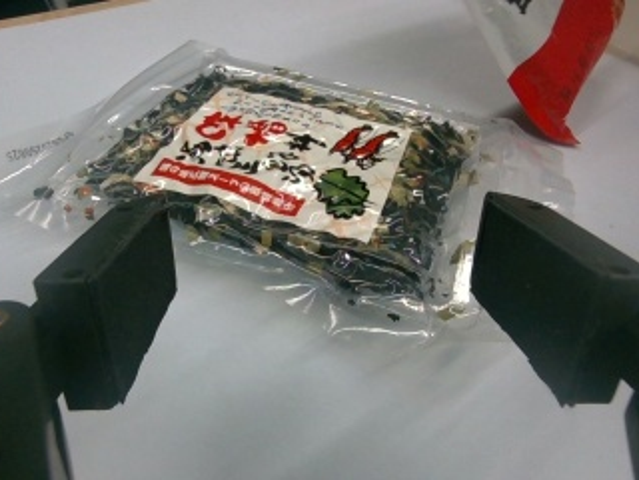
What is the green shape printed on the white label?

A leaf

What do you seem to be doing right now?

I seem to be getting ready to grasp the clear packet lying between my open fingers.

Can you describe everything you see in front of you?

A clear plastic packet of dark, dried flakes with a white, red and green label lies on a white surface between my two black gripper fingers. Part of another package, with a red edge, is visible at the top right.

Which one is more in the foreground, the red packet at pixel 564,69 or the point at 122,329? Answer in JSON.

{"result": "point at 122,329"}

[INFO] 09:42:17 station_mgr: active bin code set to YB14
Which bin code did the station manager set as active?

YB14

